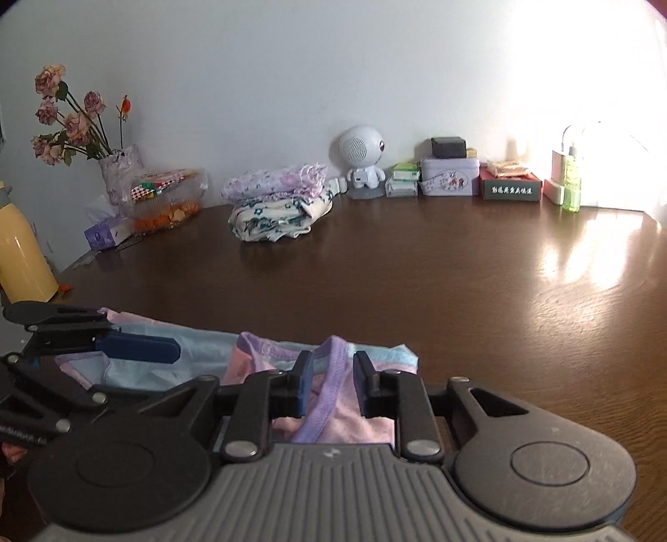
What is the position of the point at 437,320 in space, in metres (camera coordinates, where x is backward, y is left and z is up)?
(-0.255, -0.089, -0.033)

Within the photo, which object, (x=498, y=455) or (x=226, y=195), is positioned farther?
(x=226, y=195)

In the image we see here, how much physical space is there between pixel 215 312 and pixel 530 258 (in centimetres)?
36.3

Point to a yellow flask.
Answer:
(21, 250)

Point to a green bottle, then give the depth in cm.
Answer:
(570, 187), 37.2 cm

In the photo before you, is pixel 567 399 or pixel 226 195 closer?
pixel 567 399

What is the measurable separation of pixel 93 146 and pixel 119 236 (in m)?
0.283

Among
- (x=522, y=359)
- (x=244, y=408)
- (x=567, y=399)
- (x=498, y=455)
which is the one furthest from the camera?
(x=522, y=359)

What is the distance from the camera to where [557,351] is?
0.633 ft

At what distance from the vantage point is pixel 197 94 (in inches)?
23.73

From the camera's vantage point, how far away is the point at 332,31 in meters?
0.457

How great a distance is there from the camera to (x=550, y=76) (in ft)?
1.217

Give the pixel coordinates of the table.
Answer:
(417, 283)

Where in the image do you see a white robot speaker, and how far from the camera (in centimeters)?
[362, 166], 54.6 centimeters

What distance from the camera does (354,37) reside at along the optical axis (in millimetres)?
455

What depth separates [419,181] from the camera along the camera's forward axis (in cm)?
52.6

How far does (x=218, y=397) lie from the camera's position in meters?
0.084

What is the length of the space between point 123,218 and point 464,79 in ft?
2.803

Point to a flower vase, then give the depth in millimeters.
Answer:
(119,171), 675 millimeters

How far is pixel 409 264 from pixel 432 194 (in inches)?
9.23

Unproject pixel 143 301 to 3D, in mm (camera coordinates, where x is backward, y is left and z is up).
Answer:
(-390, 273, -28)

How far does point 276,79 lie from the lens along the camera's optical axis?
1.787 feet
